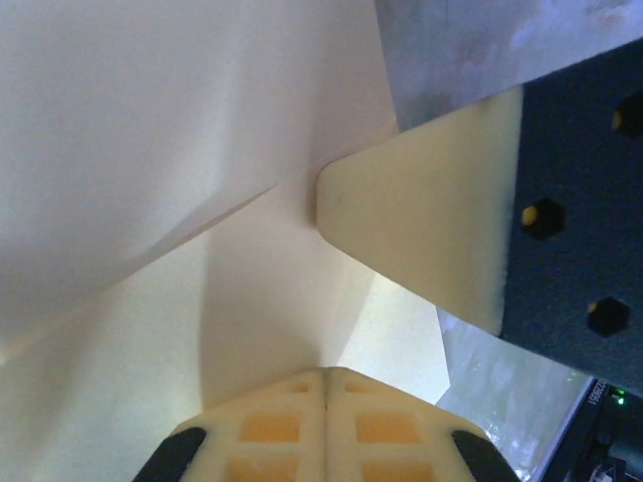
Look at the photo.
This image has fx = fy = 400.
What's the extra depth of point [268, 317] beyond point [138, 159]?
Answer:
Approximately 2.2 cm
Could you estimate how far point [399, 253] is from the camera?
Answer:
Approximately 6.7 cm
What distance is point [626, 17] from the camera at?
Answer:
Approximately 20.0 cm
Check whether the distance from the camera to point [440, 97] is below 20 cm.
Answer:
Yes
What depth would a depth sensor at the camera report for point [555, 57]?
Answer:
Approximately 15.2 cm
